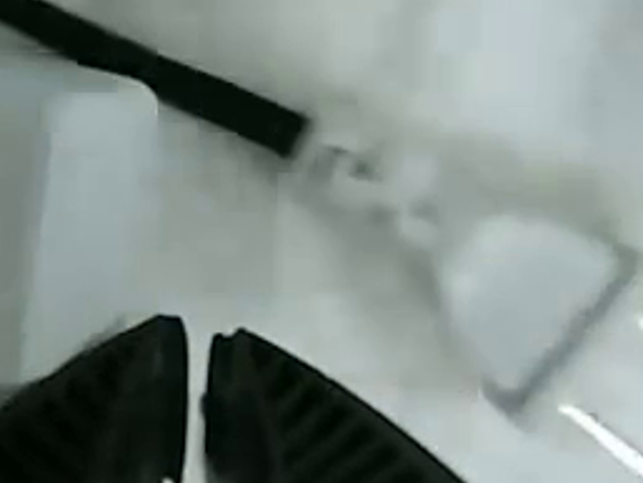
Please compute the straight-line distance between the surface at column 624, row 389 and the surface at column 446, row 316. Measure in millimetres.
about 24 millimeters
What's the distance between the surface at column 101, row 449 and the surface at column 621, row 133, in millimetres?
about 66 millimeters
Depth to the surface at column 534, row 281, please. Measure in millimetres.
about 129 millimeters
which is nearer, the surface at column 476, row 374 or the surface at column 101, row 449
the surface at column 101, row 449
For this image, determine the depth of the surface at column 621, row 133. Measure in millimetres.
about 127 millimeters
